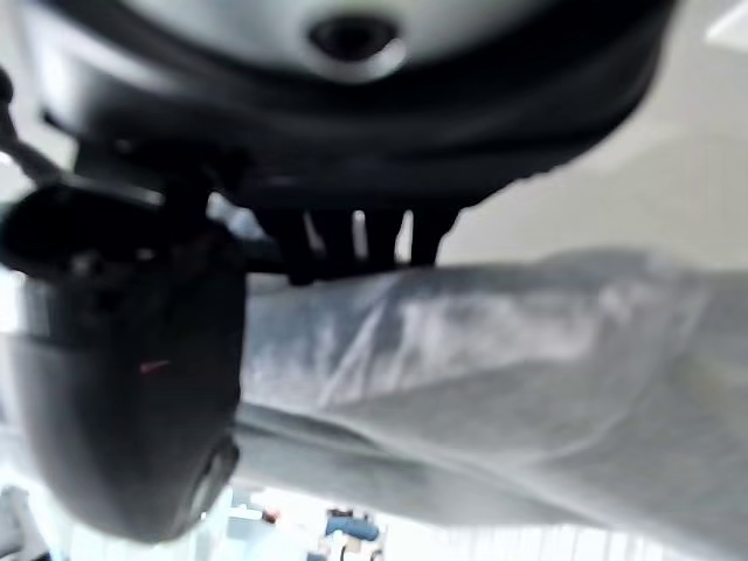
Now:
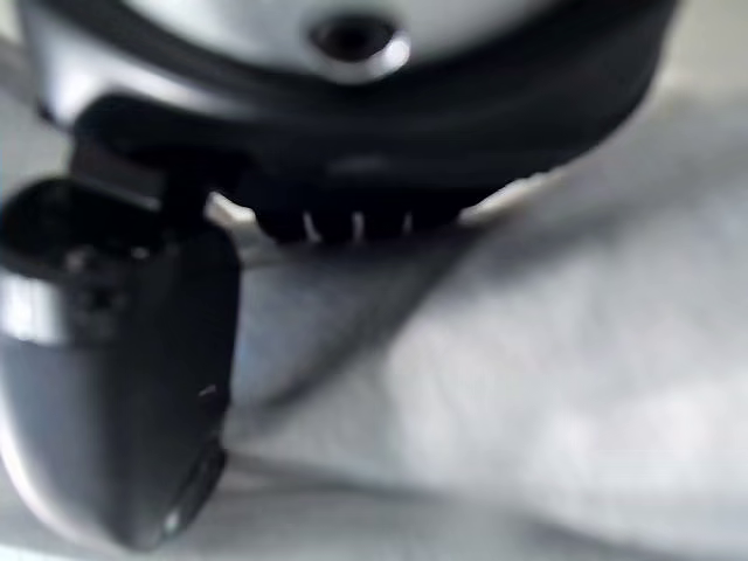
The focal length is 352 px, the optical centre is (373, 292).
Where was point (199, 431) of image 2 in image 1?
on the gripper
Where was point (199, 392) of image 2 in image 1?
on the gripper
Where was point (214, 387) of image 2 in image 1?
on the gripper
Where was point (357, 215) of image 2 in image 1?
on the gripper
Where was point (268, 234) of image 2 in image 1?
on the gripper
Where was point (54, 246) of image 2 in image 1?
on the gripper
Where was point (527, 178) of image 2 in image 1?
on the gripper
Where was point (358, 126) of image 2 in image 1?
on the gripper
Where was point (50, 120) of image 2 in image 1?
on the gripper
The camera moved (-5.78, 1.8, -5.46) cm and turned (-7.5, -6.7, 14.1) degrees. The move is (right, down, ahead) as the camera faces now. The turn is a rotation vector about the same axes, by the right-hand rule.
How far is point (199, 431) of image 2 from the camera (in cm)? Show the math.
Match in image 1: it moves with the camera, so can't triangulate
Depth by eye ≈ 9.1 cm
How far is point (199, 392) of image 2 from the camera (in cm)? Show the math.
Match in image 1: it moves with the camera, so can't triangulate
Depth by eye ≈ 8.8 cm
